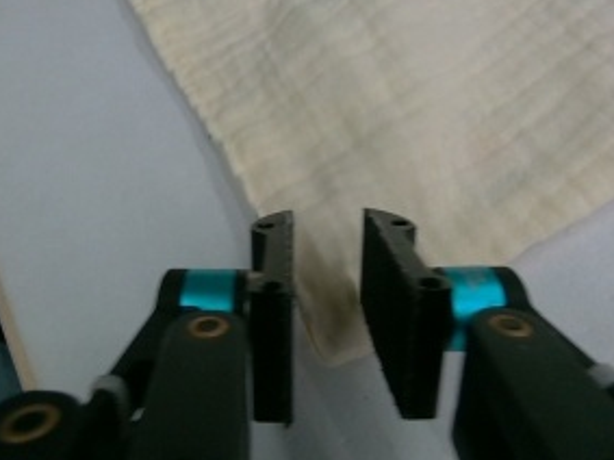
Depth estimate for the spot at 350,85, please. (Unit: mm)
I'd say 150 mm.
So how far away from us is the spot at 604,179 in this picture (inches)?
Roughly 5.2 in.
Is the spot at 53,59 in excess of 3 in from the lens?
Yep
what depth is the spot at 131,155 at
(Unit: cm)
Depth: 14.3 cm.
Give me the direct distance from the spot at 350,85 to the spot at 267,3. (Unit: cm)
About 4.9 cm apart.
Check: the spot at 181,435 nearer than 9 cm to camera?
Yep
